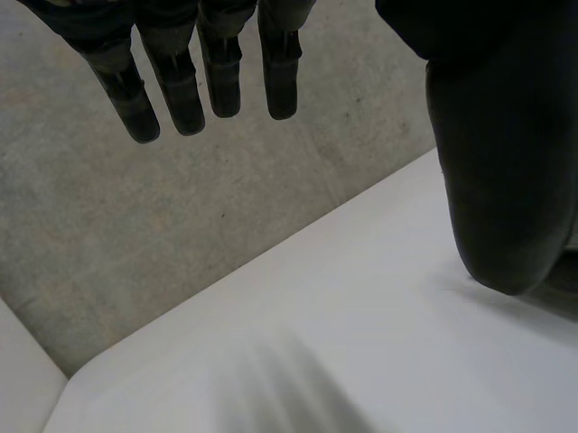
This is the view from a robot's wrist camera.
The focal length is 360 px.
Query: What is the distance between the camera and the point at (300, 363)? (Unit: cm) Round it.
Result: 34 cm
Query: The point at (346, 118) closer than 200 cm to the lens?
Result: Yes
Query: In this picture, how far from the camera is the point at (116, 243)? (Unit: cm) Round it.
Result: 59 cm
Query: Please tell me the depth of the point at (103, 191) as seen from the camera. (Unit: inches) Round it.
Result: 23 in
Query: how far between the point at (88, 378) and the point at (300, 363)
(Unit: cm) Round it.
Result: 38 cm
